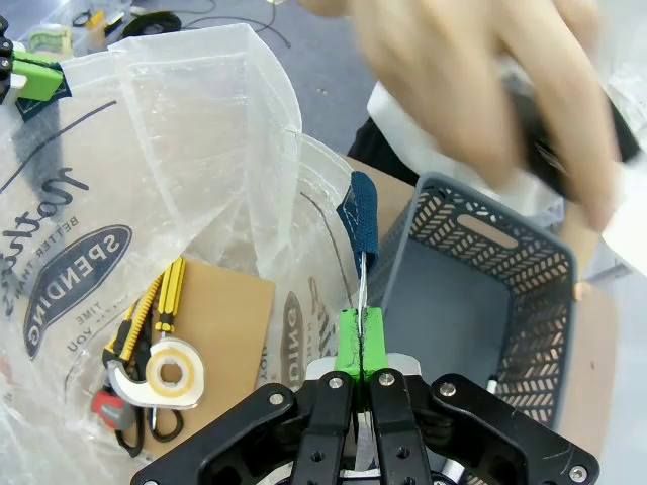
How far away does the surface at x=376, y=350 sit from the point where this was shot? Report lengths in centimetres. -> 12.3
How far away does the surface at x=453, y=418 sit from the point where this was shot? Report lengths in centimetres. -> 9.4
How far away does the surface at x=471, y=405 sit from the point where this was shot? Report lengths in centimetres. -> 9.2
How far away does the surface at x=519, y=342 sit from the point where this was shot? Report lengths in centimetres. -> 48.7
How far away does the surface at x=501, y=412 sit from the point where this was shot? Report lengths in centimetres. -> 8.8
